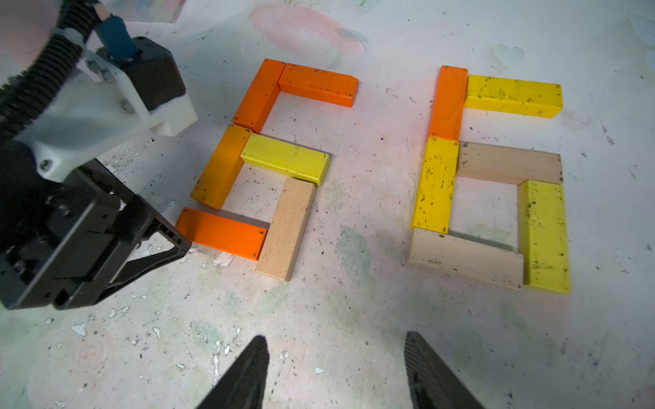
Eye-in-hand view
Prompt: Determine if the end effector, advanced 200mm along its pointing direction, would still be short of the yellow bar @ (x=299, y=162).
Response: nope

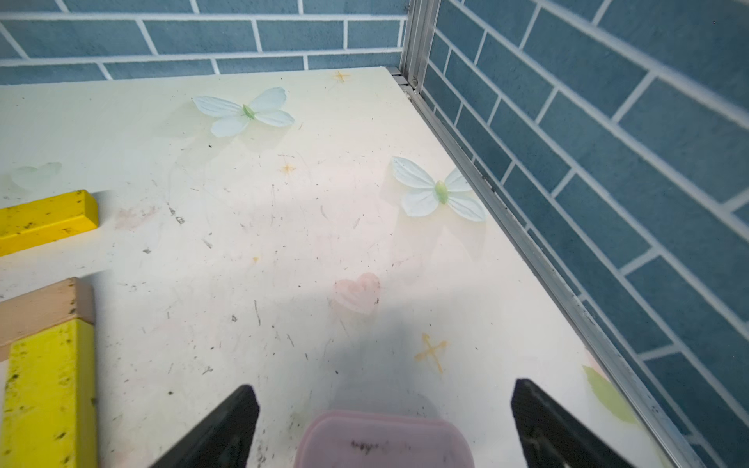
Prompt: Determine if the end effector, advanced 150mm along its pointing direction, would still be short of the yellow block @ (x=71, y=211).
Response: nope

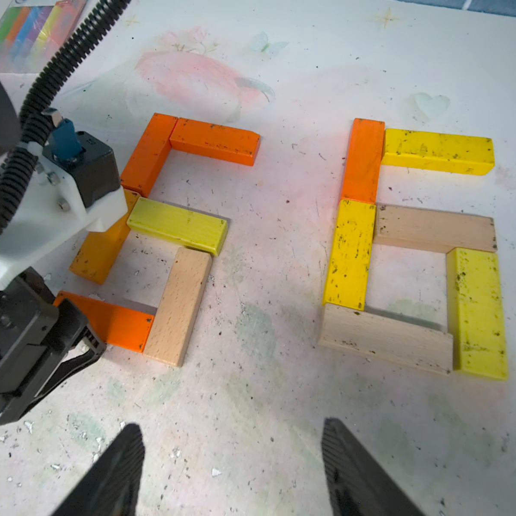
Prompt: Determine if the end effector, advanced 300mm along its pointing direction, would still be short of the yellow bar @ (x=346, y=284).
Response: nope

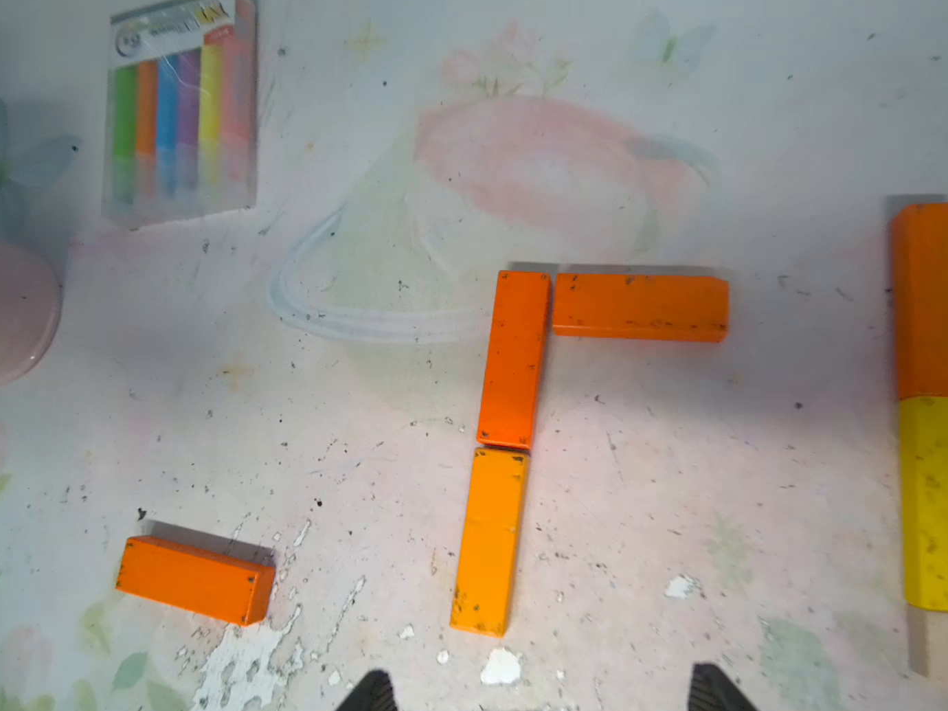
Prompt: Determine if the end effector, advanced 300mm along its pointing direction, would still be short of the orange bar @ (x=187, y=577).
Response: nope

